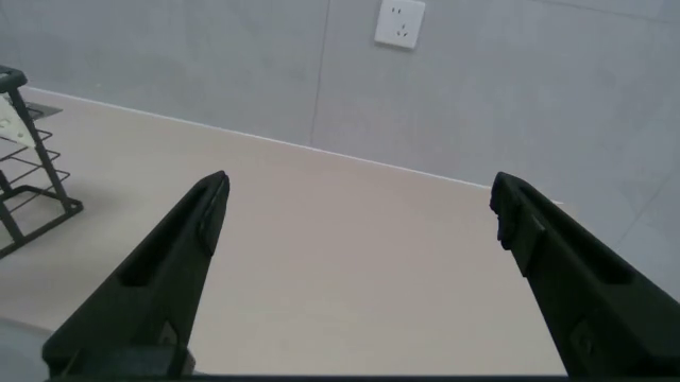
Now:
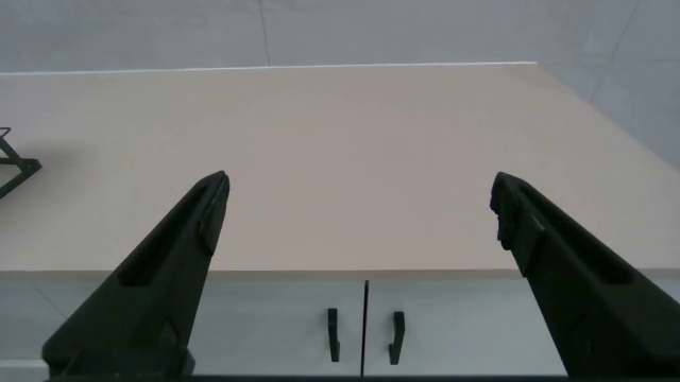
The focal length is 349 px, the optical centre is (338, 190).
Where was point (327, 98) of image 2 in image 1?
[358, 199]
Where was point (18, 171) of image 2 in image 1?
[62, 211]
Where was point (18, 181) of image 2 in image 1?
[61, 220]
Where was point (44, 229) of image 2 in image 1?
[69, 280]
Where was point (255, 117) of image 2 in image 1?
[287, 204]
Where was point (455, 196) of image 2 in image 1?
[456, 346]
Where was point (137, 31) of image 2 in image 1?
[204, 86]
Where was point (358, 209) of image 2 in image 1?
[360, 336]
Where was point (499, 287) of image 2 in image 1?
out of view
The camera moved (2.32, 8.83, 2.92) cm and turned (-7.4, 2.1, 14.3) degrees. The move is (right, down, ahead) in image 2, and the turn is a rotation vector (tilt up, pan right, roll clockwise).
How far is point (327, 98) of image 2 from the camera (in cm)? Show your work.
Same point in image 1: (358, 199)
Lens distortion: small
Without the rotation = (358, 199) rotated by (7.4, -2.1, -14.3) degrees = (341, 151)
Shift in y = 151 - 98 = 53 px
Pixels from centre = 151 - 190 = -39 px
Depth = (focal length * move down - pixels from centre * move ahead) / shift = (349 * 8.83 - (-39) * 2.92) / 53 = (3081.67 - (-113.88)) / 53 = 3195.55 / 53 = 60.3 cm
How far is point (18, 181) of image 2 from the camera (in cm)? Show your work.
Same point in image 1: (61, 220)
Lens distortion: small
Without the rotation = (61, 220) rotated by (7.4, -2.1, -14.3) degrees = (55, 246)
Shift in y = 246 - 181 = 65 px
Pixels from centre = 246 - 190 = 56 px
Depth = (focal length * move down - pixels from centre * move ahead) / shift = (349 * 8.83 - 56 * 2.92) / 65 = (3081.67 - 163.52) / 65 = 2918.15 / 65 = 44.9 cm
